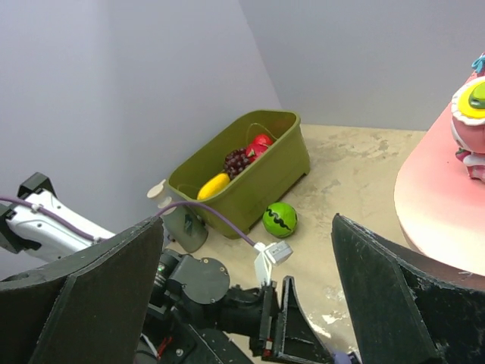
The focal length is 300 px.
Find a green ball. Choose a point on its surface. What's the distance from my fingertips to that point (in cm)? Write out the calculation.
Where the fingertips would meet: at (245, 222), depth ≈ 14.9 cm
Green ball: at (280, 219), depth ≈ 67.9 cm
Ahead = object depth − fingertip depth = 67.9 − 14.9 = 53.0 cm
Right of the fingertips ≈ 7.4 cm
Down from the fingertips ≈ 5.7 cm
Distance = √(ahead² + right² + down²) = √(53.0² + 7.4² + 5.7²) = 53.8 cm
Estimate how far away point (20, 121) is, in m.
0.67
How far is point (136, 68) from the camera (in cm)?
79.5
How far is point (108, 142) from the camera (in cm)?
78.8
